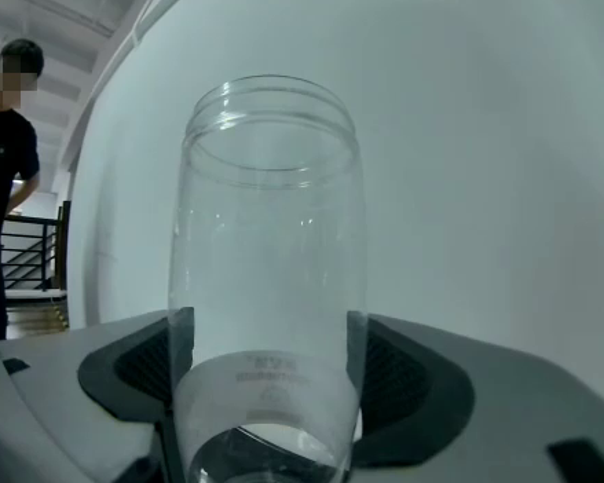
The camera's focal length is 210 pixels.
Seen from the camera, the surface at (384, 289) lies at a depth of 0.204 metres.
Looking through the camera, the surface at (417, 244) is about 0.190 metres away.
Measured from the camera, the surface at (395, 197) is 0.197 metres away.
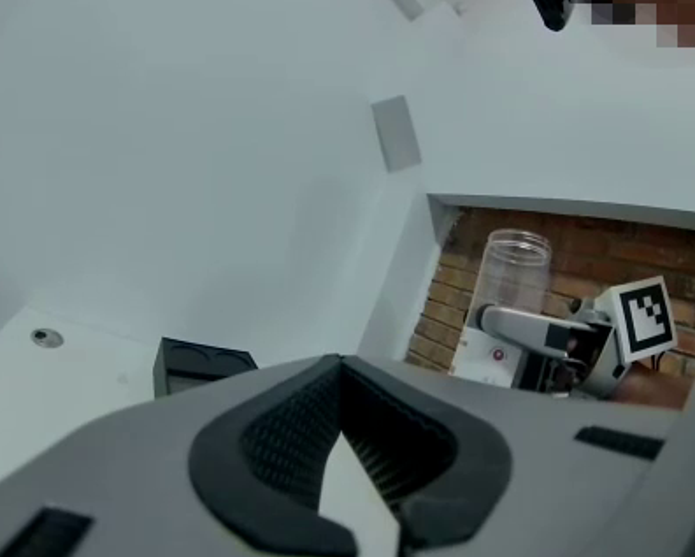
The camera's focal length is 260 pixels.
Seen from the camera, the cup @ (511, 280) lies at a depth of 0.228 metres.
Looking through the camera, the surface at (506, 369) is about 0.218 metres away.
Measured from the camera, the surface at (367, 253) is 0.823 metres away.
